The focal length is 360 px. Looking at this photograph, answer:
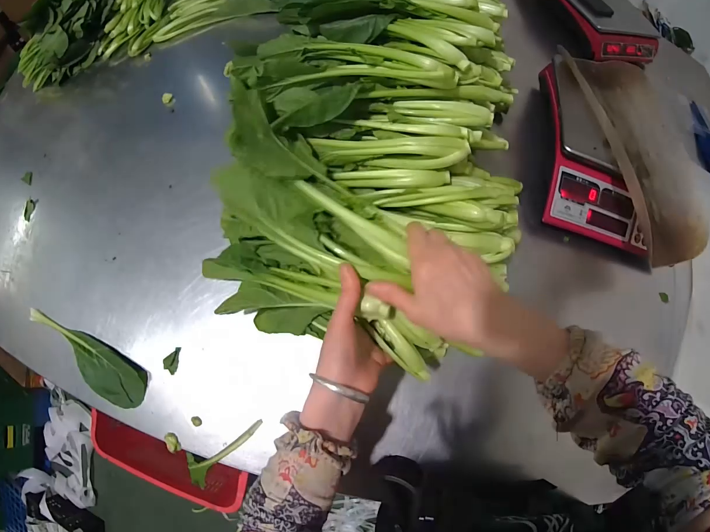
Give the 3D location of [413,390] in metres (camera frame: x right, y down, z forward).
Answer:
(0.078, 0.165, 0.452)

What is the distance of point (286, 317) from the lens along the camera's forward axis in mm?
444

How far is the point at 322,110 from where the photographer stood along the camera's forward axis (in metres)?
0.34

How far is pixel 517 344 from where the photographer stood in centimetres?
25.2

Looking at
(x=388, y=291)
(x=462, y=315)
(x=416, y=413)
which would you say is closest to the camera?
(x=462, y=315)

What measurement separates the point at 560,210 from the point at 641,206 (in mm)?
137

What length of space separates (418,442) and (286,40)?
548 mm

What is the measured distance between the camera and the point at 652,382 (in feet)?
0.62

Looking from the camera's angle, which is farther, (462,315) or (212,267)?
(212,267)

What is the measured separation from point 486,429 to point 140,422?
1.749 feet

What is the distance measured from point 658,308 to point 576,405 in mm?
470

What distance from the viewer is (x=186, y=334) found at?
474 millimetres

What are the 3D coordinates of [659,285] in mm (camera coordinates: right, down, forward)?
(551, 31, 473)

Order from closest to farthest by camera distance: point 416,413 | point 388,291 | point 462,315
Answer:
point 462,315 → point 388,291 → point 416,413

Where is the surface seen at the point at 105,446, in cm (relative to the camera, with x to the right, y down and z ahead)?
(-83.3, 59.8, 86.3)

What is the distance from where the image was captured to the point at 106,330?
0.48 m

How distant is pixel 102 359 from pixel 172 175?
13.13 inches

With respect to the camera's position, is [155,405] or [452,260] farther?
[155,405]

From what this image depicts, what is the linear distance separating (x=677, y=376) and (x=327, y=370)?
57.5 cm

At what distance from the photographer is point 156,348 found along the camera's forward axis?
469 mm

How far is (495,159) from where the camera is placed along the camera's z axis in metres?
0.55

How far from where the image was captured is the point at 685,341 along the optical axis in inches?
16.69

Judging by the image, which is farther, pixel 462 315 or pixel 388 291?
pixel 388 291
